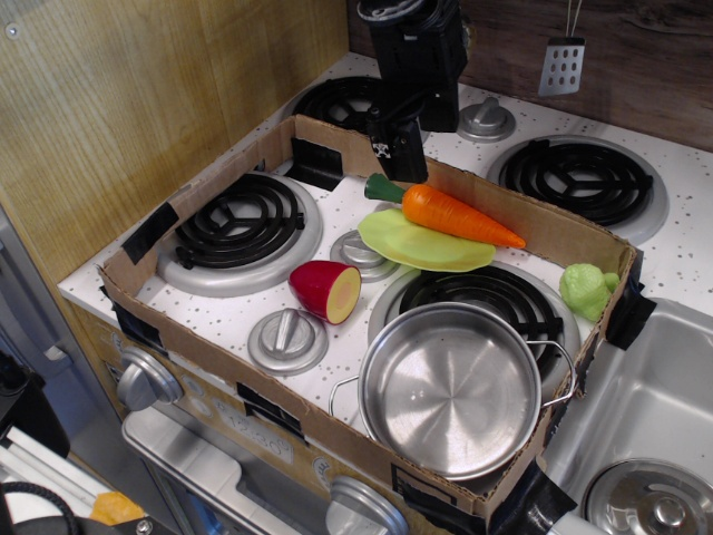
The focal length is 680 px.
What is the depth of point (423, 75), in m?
0.40
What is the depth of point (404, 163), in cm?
43.0
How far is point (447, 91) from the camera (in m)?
0.45
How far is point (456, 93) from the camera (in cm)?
45.4
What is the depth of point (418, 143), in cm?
41.5
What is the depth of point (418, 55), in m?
0.39
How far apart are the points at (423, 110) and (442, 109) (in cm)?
1.5
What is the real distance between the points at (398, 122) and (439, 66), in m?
0.04
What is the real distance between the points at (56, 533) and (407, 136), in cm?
27.1
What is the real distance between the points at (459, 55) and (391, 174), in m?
0.09
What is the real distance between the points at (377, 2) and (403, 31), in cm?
2.2
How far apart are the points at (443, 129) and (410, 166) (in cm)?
6.9
